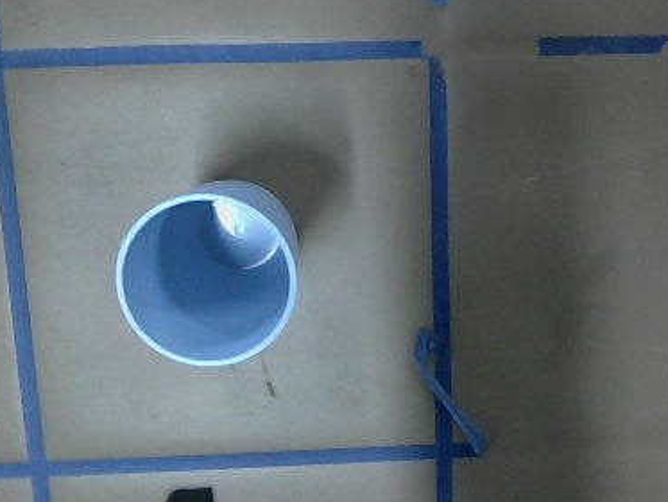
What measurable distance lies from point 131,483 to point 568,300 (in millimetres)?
282

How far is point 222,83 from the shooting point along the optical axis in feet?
1.49

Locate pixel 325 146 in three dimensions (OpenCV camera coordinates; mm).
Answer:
(-5, -58, 461)

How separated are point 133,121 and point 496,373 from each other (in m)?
0.25

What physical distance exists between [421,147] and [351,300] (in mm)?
98

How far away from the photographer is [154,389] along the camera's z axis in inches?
19.85

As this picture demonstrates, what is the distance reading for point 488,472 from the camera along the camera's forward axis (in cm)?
50.9

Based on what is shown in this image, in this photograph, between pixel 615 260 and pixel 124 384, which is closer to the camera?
pixel 615 260

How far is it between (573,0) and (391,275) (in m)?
0.18

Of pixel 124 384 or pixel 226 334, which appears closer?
pixel 226 334

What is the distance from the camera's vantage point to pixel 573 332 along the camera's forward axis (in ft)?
1.59

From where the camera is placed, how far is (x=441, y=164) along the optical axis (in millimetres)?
461

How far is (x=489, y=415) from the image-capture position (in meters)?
0.50

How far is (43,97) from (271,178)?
0.424 feet

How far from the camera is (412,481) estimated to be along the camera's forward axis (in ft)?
1.68

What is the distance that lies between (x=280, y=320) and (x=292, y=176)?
11.4 cm

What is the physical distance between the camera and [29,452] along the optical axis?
517mm

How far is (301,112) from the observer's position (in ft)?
1.50

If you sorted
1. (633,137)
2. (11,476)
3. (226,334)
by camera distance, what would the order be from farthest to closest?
(11,476) → (633,137) → (226,334)

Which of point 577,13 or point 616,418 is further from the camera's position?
point 616,418

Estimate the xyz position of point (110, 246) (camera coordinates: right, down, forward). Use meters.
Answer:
(-0.125, -0.003, 0.482)

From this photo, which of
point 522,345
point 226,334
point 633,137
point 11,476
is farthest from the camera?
point 11,476

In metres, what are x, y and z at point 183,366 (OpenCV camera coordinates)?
(-0.087, 0.067, 0.499)
